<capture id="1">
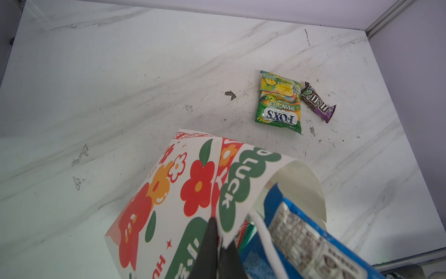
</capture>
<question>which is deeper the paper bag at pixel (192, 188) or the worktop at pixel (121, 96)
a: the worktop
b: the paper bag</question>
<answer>a: the worktop</answer>
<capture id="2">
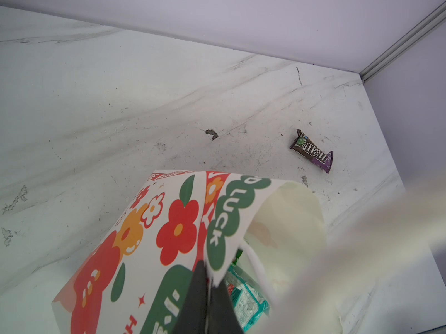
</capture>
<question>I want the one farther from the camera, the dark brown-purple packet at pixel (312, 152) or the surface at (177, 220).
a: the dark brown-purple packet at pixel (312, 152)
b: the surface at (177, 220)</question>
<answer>a: the dark brown-purple packet at pixel (312, 152)</answer>
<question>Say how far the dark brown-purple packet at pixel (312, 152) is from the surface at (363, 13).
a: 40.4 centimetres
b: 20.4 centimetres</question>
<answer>a: 40.4 centimetres</answer>
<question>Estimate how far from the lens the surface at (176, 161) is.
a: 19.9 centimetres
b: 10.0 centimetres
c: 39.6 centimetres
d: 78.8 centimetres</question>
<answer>c: 39.6 centimetres</answer>
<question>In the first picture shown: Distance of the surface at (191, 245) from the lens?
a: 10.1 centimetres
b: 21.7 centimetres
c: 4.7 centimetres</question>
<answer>a: 10.1 centimetres</answer>
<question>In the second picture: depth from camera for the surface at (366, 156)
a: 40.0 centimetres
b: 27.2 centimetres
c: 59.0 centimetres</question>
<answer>c: 59.0 centimetres</answer>
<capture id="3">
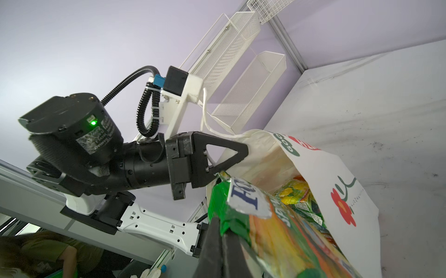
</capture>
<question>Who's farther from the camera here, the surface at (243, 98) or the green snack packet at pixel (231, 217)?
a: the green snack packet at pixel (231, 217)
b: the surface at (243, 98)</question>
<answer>b: the surface at (243, 98)</answer>
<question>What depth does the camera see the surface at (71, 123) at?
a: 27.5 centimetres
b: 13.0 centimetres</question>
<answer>b: 13.0 centimetres</answer>
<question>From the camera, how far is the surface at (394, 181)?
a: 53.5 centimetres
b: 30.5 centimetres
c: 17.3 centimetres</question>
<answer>b: 30.5 centimetres</answer>
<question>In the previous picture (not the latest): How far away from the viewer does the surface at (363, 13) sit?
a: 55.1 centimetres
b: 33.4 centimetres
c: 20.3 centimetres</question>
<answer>a: 55.1 centimetres</answer>
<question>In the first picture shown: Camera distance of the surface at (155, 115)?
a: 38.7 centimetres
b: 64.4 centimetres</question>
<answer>a: 38.7 centimetres</answer>
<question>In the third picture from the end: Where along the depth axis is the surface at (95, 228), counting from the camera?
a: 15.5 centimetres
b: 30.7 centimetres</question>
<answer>b: 30.7 centimetres</answer>
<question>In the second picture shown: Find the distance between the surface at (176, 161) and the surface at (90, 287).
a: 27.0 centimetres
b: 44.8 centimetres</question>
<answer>a: 27.0 centimetres</answer>
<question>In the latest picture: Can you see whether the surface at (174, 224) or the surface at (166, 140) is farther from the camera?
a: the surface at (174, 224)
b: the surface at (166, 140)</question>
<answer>a: the surface at (174, 224)</answer>
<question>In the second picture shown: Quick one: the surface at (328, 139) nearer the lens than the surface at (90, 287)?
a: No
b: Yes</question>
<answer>a: No</answer>
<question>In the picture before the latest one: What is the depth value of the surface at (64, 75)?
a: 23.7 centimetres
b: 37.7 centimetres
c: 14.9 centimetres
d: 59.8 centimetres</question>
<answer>b: 37.7 centimetres</answer>
